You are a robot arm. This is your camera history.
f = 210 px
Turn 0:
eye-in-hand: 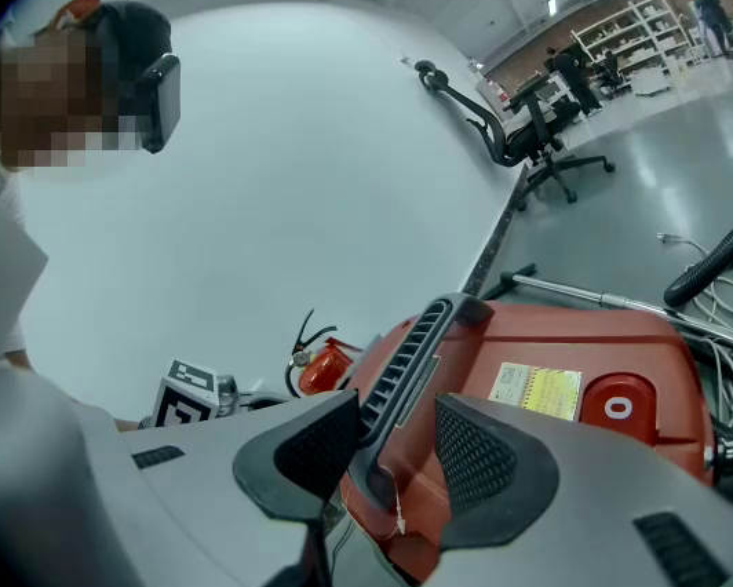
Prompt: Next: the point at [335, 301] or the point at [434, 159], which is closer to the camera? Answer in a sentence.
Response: The point at [335, 301] is nearer the lens.

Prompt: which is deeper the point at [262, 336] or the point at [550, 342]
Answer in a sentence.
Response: The point at [262, 336] is more distant.

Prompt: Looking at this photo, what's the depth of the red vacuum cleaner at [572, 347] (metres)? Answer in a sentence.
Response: The camera is 0.076 m from the red vacuum cleaner at [572, 347].

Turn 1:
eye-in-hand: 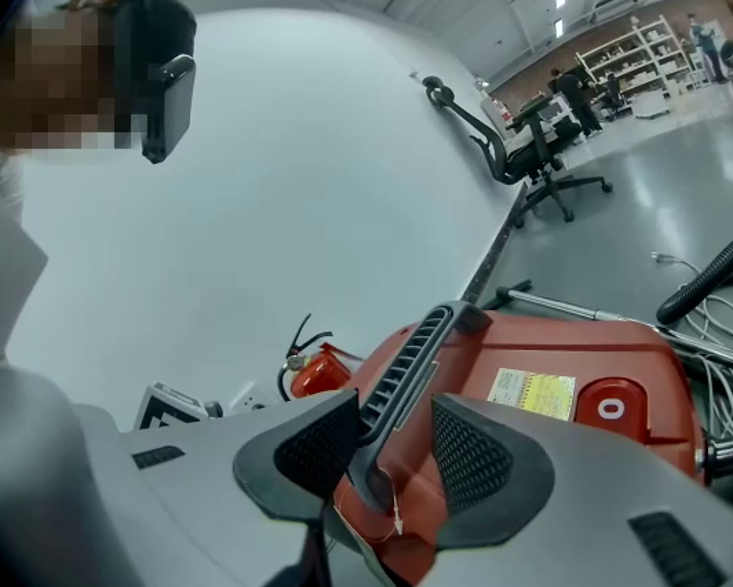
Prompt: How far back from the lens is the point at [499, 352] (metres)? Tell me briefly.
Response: 0.118 m.

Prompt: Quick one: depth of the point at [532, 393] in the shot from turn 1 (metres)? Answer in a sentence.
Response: The camera is 0.083 m from the point at [532, 393] in the shot from turn 1.

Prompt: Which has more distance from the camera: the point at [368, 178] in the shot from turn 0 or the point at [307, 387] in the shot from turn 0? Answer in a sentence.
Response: The point at [368, 178] in the shot from turn 0, it's more distant.

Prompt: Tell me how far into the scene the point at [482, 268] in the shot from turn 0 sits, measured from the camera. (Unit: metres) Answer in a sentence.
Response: Its depth is about 0.876 m.

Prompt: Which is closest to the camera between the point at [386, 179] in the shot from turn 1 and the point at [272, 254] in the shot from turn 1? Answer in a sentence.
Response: Pretty sure it's the point at [272, 254] in the shot from turn 1.

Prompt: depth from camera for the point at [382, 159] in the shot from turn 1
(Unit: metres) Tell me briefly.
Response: Estimated at 0.752 m.

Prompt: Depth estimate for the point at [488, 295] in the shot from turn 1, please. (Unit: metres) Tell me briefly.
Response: 0.848 m, roughly.

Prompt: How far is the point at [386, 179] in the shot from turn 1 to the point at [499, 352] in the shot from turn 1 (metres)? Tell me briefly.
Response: 0.791 m or so.

